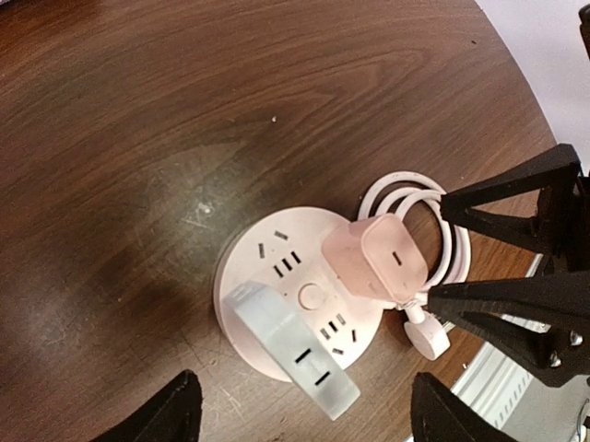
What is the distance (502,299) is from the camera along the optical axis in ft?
0.31

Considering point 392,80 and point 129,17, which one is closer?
point 129,17

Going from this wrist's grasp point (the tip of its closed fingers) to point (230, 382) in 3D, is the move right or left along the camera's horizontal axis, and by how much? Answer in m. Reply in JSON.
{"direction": "left", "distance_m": 0.046}

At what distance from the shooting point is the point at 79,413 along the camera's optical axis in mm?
133

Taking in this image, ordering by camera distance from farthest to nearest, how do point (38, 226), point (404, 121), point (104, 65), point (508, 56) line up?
point (508, 56) > point (404, 121) > point (104, 65) > point (38, 226)

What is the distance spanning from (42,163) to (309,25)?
228 mm

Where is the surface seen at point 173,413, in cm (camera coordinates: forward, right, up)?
(7.2, -3.6, -5.2)

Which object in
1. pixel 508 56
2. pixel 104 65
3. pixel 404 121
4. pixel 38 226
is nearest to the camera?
pixel 38 226

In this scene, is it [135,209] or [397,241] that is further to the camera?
[135,209]

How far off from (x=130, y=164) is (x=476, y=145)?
31.7cm

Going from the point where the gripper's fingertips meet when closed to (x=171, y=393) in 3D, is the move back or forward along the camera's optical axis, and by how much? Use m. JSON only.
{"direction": "back", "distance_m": 0.018}

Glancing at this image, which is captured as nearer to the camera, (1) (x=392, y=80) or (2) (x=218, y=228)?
(2) (x=218, y=228)

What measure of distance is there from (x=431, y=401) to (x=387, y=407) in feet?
0.55

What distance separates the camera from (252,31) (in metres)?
0.20

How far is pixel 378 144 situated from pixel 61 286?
0.24 metres

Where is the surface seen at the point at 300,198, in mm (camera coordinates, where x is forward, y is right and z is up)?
(204, -2, 21)

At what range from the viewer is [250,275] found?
156 mm

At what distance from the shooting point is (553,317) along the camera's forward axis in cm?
7.8

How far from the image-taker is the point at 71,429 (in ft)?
0.42

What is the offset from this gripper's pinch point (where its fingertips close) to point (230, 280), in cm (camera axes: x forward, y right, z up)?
(5.9, -3.8, 2.8)

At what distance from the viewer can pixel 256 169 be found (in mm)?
195

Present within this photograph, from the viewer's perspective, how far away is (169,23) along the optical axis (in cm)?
18.0

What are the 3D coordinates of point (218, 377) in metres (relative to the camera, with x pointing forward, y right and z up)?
(0.171, -0.051, -0.090)

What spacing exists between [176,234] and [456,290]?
149mm

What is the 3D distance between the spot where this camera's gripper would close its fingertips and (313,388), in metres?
0.01

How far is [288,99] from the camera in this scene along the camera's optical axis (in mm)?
209

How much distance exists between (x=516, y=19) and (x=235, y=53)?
1.561 feet
